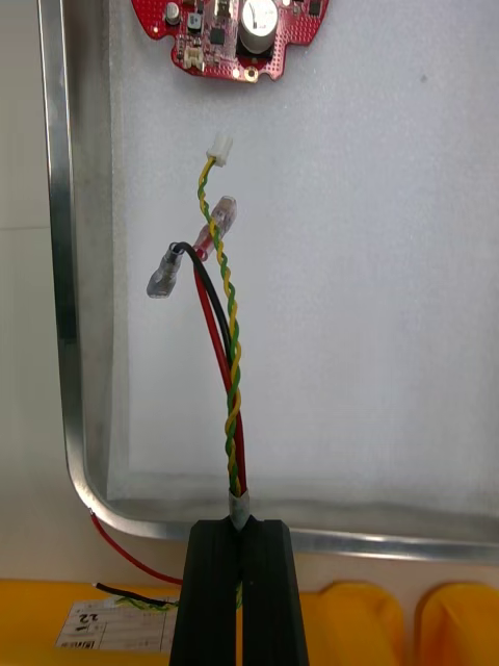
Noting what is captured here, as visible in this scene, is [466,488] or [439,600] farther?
[439,600]

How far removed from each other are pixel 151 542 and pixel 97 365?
0.119 metres

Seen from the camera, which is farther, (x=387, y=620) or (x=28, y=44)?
(x=387, y=620)

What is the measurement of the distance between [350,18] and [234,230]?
0.108 meters

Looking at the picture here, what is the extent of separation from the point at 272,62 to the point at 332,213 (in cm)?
7.3

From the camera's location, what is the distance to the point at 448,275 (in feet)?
0.649

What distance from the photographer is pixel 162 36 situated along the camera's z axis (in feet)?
0.592

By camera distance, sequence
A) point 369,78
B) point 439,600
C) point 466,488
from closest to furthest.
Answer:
point 369,78 → point 466,488 → point 439,600

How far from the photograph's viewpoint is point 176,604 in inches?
9.32

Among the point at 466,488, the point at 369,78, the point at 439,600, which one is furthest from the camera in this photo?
the point at 439,600

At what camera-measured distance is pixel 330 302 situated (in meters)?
0.205

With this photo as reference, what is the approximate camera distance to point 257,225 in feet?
0.664

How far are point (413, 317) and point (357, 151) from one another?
0.085 meters

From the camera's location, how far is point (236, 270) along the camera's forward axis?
207 mm

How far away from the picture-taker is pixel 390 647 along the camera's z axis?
0.202 meters

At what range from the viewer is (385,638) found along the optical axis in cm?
20.6

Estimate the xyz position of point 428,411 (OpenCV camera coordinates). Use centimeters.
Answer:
(9.6, 4.0, 20.8)

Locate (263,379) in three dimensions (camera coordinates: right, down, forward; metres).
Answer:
(0.012, 0.024, 0.214)

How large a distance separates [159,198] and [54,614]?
0.238 metres

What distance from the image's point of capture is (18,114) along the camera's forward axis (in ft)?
0.690

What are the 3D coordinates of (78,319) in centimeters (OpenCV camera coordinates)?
(-7.7, -0.6, 19.4)

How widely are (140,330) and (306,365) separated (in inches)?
3.47

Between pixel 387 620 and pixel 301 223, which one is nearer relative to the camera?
pixel 301 223
